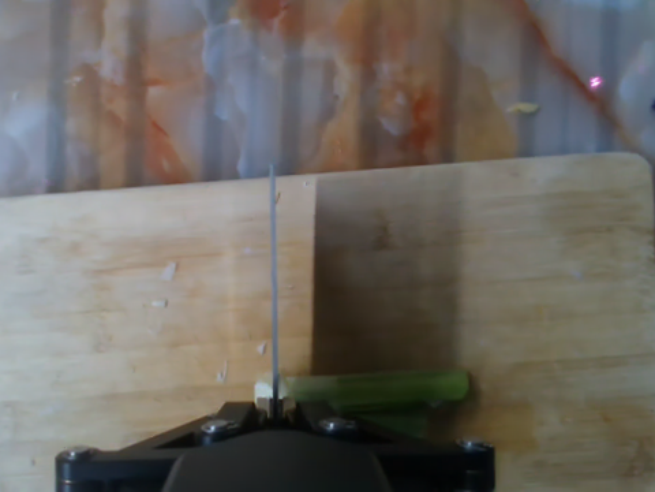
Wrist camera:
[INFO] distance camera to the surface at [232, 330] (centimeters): 29.3
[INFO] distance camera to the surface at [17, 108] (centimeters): 30.2
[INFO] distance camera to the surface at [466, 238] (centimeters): 29.8
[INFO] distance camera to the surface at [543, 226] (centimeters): 29.9
